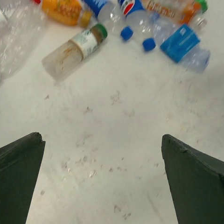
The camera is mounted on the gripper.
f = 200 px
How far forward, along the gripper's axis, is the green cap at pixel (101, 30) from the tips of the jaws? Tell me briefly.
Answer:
The approach-axis offset between the TCP and the green cap at pixel (101, 30) is 14.6 in.
